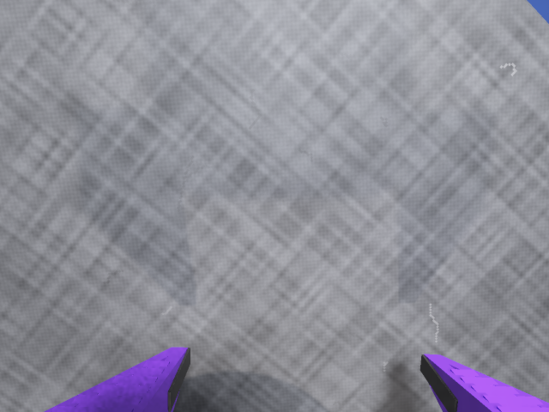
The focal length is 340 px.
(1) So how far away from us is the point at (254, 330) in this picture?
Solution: 0.111m.
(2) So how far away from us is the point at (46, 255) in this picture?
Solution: 0.104m.
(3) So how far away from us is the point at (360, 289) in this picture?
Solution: 0.109m.
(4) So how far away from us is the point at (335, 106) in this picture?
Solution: 0.100m.
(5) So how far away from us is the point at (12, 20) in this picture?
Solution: 0.093m.
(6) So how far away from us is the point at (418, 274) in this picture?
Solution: 0.109m.
